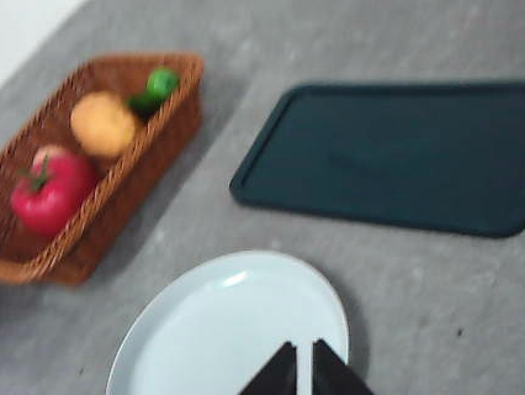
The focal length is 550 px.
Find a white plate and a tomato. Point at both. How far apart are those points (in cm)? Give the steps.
White plate: at (213, 326), depth ≈ 43.0 cm
Tomato: at (47, 196), depth ≈ 49.7 cm
Offset in the image plane ≈ 18.9 cm
Depth offset = 49.7 − 43.0 = 6.7 cm
Total distance = √(offset in the image plane² + depth offset²) = √(18.9² + 6.7²) = 20.1 cm
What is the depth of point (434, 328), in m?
0.370
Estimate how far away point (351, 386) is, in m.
0.098
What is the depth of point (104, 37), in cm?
84.2
